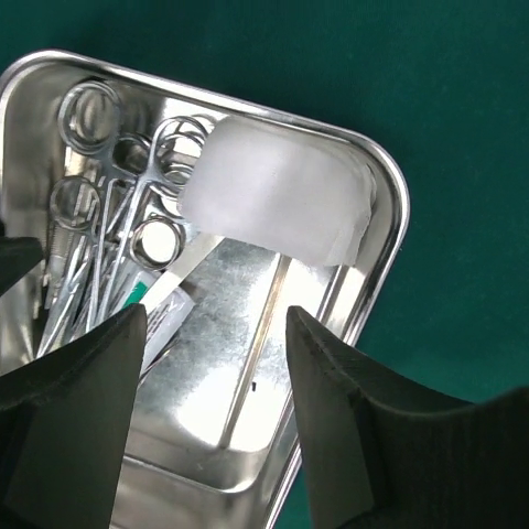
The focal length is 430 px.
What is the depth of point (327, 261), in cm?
18.7
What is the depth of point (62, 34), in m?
0.19
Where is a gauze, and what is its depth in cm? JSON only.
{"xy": [274, 193], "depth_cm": 17.8}
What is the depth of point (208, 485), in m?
0.27
